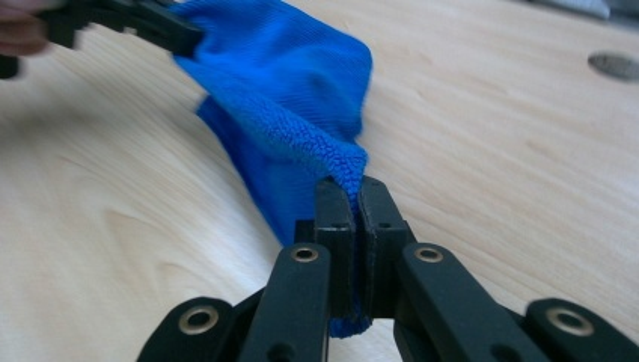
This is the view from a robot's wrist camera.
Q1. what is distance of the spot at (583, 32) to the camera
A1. 340 millimetres

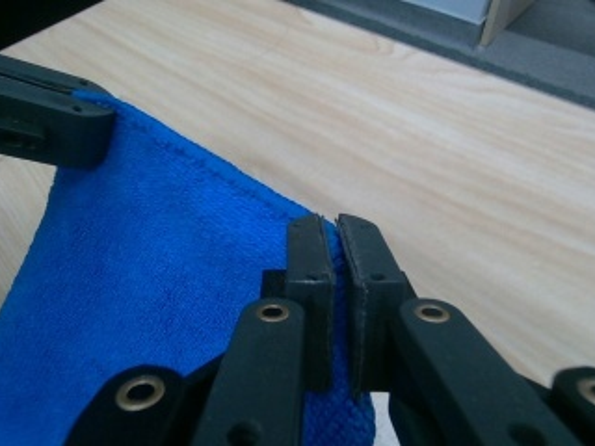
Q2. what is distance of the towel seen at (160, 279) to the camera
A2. 120 millimetres

